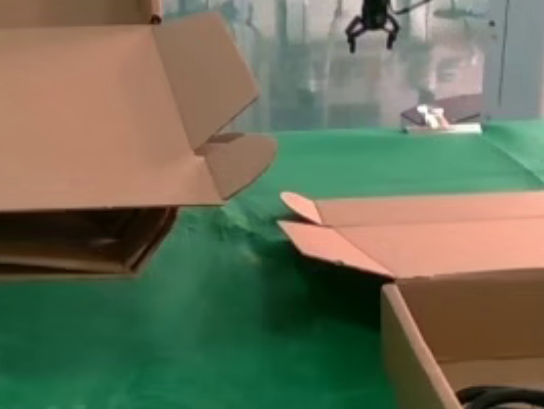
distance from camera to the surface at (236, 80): 473 millimetres
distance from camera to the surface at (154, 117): 488 millimetres
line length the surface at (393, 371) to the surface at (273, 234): 189 millimetres
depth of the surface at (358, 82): 3511 millimetres
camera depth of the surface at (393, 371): 414 millimetres
